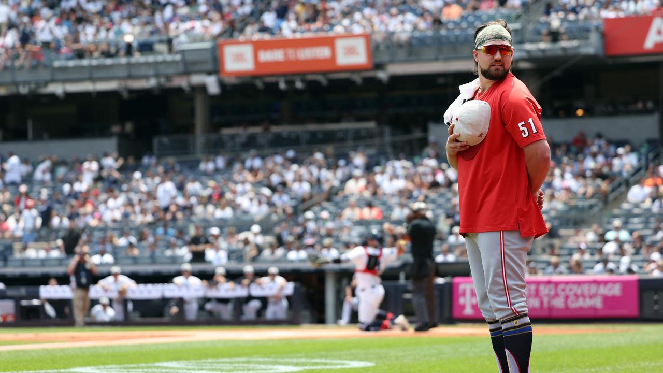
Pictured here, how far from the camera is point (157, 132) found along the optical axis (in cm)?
3750

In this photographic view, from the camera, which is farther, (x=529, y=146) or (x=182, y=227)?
(x=182, y=227)

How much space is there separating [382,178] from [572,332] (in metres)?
12.7

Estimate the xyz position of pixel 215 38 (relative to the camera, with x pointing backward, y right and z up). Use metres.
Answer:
(-31.55, -3.74, 4.75)

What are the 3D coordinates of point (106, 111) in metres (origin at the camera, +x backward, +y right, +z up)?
(-37.91, -8.69, 2.89)

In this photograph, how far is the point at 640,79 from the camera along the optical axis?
103 feet

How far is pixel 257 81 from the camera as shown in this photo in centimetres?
3198

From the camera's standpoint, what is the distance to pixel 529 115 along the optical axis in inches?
194

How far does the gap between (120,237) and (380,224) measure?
290 inches

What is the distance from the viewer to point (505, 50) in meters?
5.12

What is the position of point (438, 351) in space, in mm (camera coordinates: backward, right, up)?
(-10430, 1137, -1753)

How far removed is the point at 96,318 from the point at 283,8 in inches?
608

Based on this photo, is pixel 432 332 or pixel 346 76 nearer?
pixel 432 332

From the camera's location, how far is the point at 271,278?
63.2 feet

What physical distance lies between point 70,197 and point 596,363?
76.2ft

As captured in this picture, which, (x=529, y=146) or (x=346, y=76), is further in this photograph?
(x=346, y=76)

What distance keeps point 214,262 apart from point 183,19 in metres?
13.1

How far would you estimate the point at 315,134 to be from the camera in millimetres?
30875

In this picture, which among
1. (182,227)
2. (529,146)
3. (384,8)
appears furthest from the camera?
(384,8)

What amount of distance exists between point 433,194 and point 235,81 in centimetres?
1014

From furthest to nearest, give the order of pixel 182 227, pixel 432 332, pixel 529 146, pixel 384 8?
pixel 384 8
pixel 182 227
pixel 432 332
pixel 529 146

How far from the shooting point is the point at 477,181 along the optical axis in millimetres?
5070

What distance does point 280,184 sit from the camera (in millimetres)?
27750
